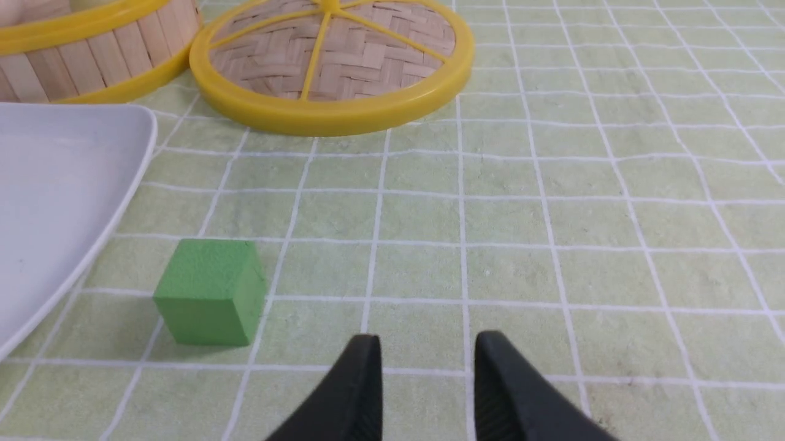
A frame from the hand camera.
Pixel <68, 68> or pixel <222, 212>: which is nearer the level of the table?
pixel <222, 212>

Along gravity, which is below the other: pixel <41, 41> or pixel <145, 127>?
pixel <145, 127>

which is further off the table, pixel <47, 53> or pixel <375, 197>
pixel <47, 53>

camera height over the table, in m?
approximately 0.213 metres

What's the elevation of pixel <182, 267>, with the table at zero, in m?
approximately 0.035 metres

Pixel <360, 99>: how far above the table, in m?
approximately 0.016 metres

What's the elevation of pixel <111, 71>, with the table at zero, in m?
approximately 0.024 metres

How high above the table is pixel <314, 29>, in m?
approximately 0.035 metres

